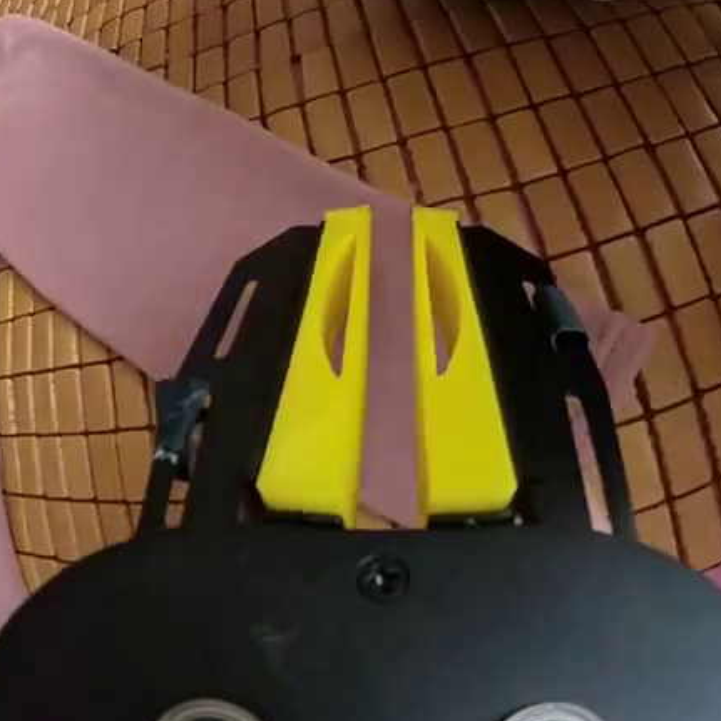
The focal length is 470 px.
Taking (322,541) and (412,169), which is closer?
(322,541)

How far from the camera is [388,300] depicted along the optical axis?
217mm

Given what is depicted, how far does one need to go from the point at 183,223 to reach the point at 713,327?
11.09 inches

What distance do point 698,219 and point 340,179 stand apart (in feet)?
0.603

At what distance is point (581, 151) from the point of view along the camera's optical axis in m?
0.201

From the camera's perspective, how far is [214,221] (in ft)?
0.794

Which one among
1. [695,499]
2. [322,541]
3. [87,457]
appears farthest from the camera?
[87,457]

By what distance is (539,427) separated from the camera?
0.072 m

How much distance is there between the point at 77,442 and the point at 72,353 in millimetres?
54

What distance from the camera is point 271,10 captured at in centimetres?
25.0

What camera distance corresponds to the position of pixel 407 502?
0.704 feet

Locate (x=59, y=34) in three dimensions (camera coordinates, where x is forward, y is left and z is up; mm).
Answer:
(297, 279, 263)

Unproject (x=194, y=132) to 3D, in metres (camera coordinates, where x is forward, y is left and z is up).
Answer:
(0.248, 0.103, 0.130)

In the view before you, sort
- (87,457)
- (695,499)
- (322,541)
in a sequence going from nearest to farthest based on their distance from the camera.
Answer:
1. (322,541)
2. (695,499)
3. (87,457)

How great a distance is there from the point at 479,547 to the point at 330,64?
26.7 cm

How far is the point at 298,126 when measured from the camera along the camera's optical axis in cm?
23.7

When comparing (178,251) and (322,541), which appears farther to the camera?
(178,251)

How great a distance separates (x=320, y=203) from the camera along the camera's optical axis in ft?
0.740

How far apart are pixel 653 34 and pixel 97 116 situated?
375mm

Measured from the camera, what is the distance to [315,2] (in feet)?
0.796

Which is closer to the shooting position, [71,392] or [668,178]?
[668,178]

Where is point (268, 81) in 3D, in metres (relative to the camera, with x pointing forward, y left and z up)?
(0.244, 0.059, 0.164)

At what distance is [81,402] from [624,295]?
0.993ft
